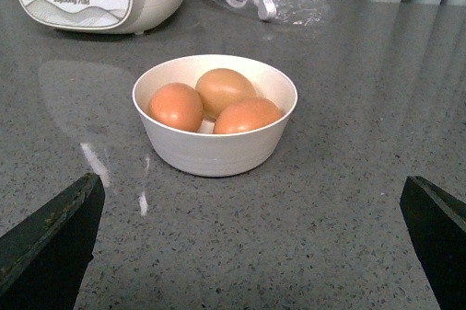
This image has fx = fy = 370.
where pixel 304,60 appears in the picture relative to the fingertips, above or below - Above
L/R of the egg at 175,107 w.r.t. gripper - Left
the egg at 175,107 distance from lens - 265 millimetres
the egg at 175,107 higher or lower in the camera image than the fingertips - Higher
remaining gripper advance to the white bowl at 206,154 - 111 millimetres
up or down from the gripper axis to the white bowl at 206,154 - Down
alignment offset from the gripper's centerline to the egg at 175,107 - 38 millimetres to the left, 66 millimetres down
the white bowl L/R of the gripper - Left
